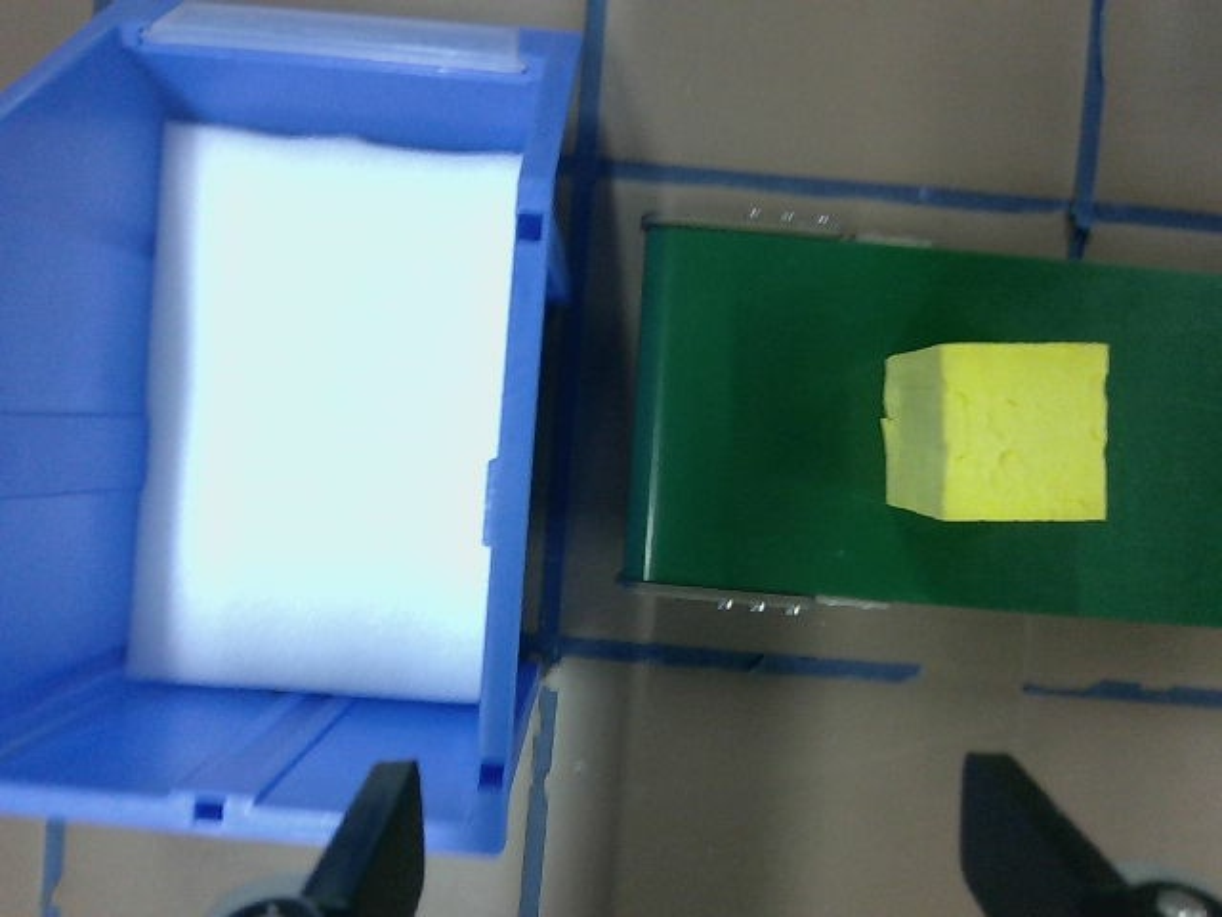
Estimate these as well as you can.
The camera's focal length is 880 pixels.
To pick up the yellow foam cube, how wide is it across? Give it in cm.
8.3
